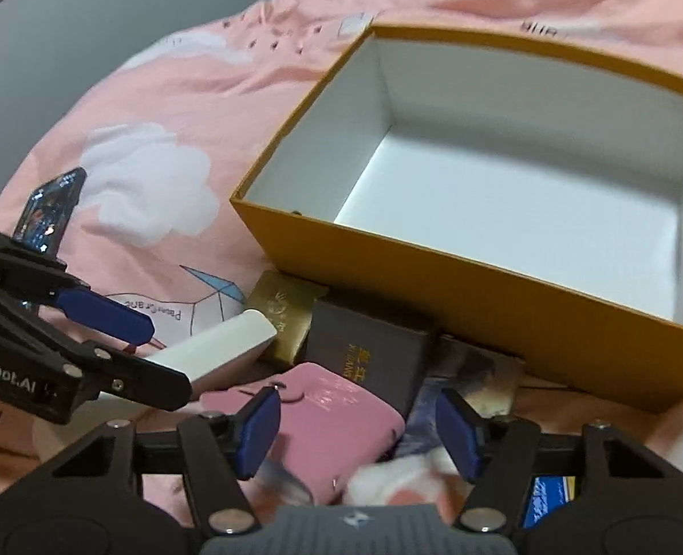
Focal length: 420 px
point [115, 4] farther than point [358, 308] by ... 31 inches.
